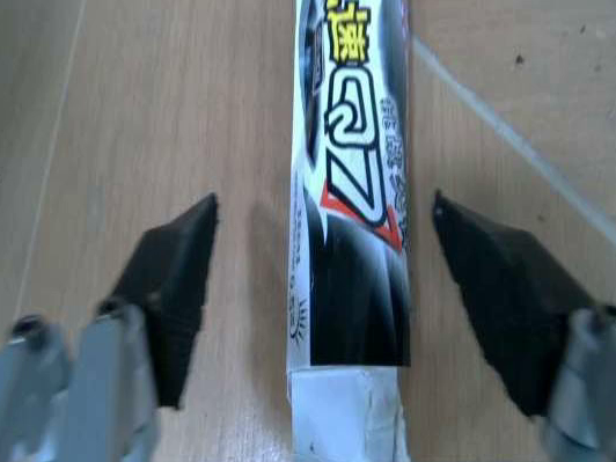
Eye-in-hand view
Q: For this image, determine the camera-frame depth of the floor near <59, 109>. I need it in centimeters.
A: 18.4
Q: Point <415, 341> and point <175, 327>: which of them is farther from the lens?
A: point <415, 341>
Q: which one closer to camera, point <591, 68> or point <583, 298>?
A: point <583, 298>
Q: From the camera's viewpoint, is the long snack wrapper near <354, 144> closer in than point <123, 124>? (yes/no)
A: Yes.
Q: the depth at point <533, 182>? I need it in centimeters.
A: 13.6
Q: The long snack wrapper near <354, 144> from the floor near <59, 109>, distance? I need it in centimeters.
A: 15.7
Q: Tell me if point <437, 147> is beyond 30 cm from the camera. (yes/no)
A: No.
